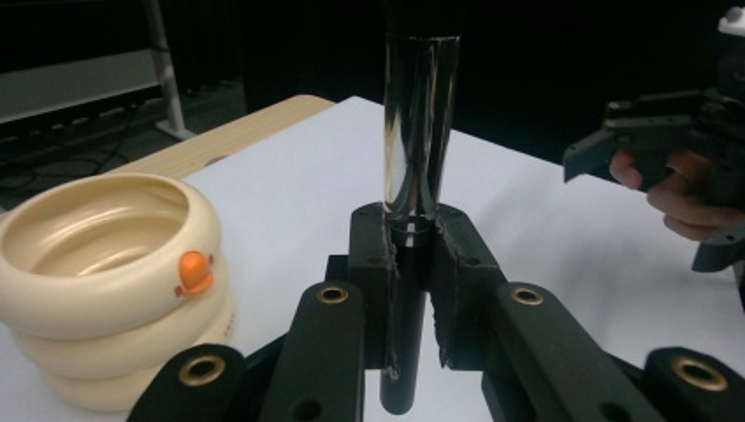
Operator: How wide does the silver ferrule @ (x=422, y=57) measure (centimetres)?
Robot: about 1.4cm
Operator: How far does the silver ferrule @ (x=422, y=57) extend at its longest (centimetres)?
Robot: about 4.9cm
